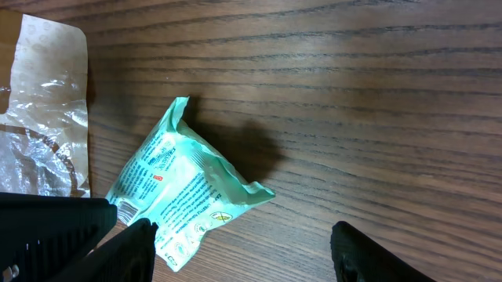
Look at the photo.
> Work out how far left or right the barcode is from the claw.
Left by 8.8 cm.
> I need to center on the packet seen at (x=180, y=187). Shift left or right?
Left.
> Is the gripper going to be short of the barcode even after moving 4.6 cm in the direction it points? (yes/no)
Yes.
